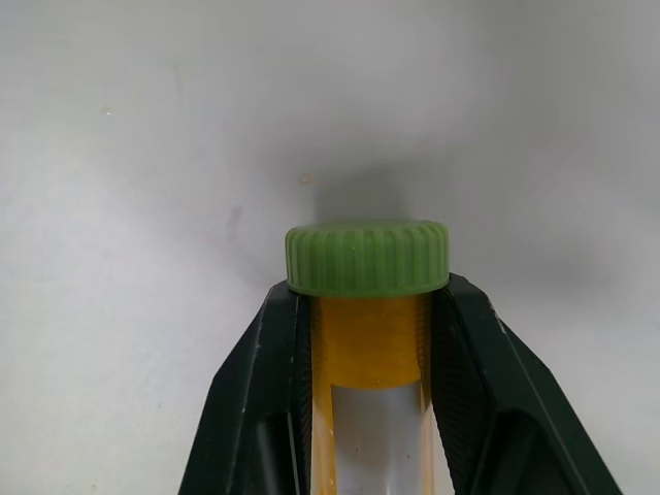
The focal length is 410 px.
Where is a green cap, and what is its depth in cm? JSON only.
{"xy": [356, 258], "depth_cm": 7.2}
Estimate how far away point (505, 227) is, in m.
0.098
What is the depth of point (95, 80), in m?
0.097
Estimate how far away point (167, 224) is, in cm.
10.1
